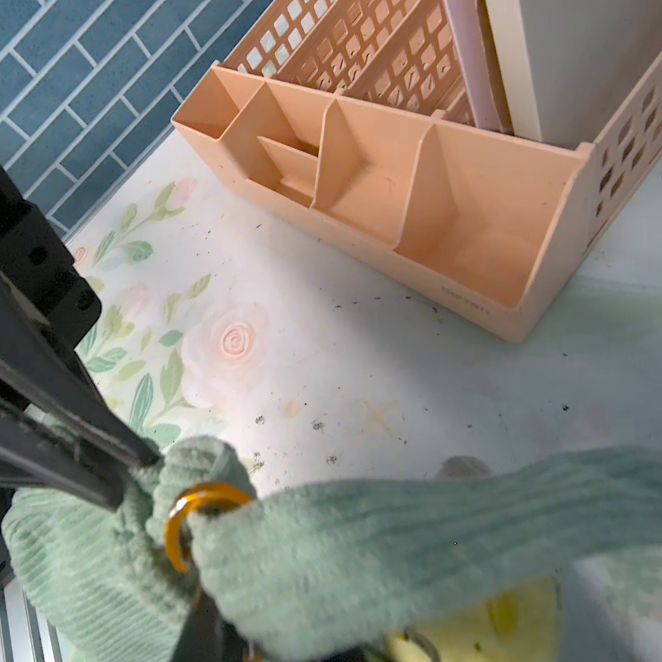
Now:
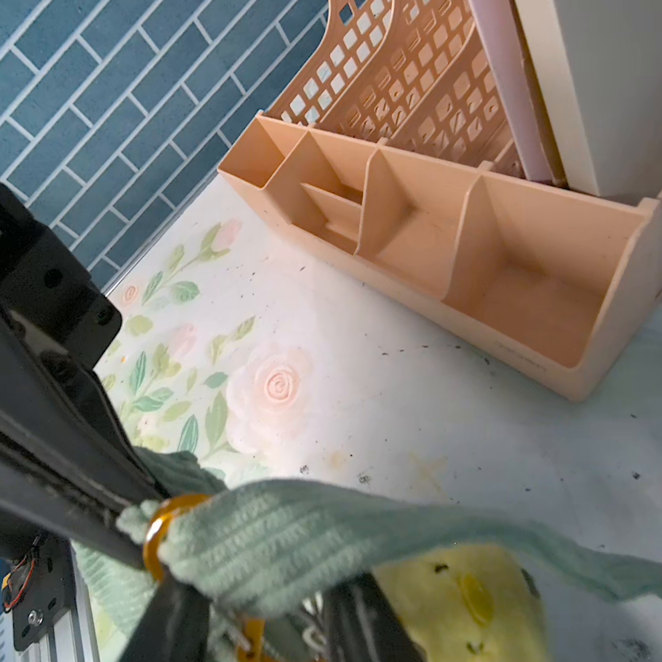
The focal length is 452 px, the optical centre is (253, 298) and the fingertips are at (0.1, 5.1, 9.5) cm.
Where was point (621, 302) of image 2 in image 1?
[557, 245]
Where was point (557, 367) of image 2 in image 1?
[499, 308]
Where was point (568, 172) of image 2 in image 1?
[515, 119]
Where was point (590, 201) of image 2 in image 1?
[534, 146]
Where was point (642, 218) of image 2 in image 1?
[579, 162]
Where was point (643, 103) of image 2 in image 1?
[583, 52]
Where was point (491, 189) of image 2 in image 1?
[442, 138]
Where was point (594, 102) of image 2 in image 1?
[538, 46]
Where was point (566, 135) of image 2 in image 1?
[513, 80]
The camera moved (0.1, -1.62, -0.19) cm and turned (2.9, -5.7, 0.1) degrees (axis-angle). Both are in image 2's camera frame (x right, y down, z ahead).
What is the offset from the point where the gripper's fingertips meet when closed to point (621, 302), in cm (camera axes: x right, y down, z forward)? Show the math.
Same point in image 1: (557, 245)
Lens distortion: small, but non-square pixels can throw off triangulation
Depth ≈ 21.9 cm
Right of the camera = (x − centre x) × depth / focal length = (621 − 253) × 21.9 / 452 = 17.8 cm
Down from the camera = (y − centre y) × depth / focal length = (302 − 298) × 21.9 / 452 = 0.2 cm
Offset = (right, down, depth) − fingertips = (17.8, 0.2, 21.9) − (0.1, 5.1, 9.5) = (17.7, -4.9, 12.4) cm
If I closed now, would that point be between the fingertips? no
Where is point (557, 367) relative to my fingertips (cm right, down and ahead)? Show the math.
Same point in image 1: (499, 308)
Lens distortion: small, but non-square pixels can throw off triangulation
Depth ≈ 23.8 cm
Right of the camera ≈ 16.0 cm
Down from the camera ≈ 3.3 cm
Offset = (right, down, depth) − fingertips = (16.0, 3.3, 23.8) − (0.1, 5.1, 9.5) = (15.9, -1.8, 14.3) cm
If I closed now, would that point be between the fingertips? no
